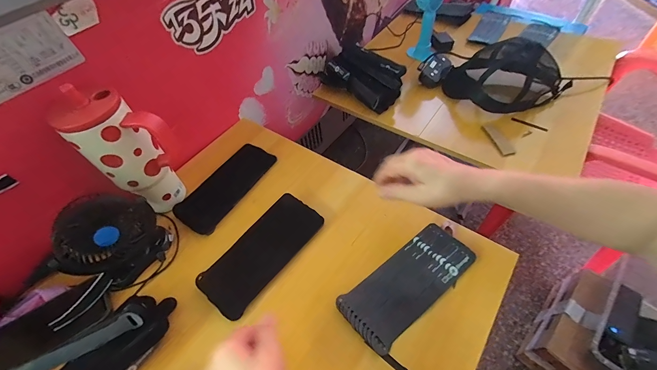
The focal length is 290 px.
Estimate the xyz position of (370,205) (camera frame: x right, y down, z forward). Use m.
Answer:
(0.072, 0.036, 0.504)

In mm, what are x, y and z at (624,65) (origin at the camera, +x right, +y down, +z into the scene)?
(847, -342, 835)

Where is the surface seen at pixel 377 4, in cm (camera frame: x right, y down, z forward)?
(14.8, -54.3, 87.6)

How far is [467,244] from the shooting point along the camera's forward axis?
44.5 centimetres

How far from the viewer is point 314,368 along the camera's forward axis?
374 mm

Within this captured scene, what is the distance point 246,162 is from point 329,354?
369 millimetres

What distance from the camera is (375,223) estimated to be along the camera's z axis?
0.48m

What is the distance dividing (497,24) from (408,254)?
35.31 inches

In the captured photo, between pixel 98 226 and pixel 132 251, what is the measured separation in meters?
0.06

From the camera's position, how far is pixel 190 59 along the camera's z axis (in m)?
0.62

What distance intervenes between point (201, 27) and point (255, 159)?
245 millimetres

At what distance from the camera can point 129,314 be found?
14.40 inches

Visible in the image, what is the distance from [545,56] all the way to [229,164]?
70.7 centimetres

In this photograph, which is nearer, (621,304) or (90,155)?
(90,155)

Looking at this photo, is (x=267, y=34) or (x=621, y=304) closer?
(x=267, y=34)

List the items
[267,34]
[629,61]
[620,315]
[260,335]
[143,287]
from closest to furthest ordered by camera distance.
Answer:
[260,335] → [143,287] → [267,34] → [620,315] → [629,61]

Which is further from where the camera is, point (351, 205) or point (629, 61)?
point (629, 61)

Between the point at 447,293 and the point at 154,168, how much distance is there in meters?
0.48

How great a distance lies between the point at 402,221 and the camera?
48.0cm

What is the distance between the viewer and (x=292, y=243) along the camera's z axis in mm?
471

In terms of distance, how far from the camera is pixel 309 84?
81.5 cm

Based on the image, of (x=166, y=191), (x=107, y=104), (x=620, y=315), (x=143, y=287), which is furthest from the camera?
(x=620, y=315)

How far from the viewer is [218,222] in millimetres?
511
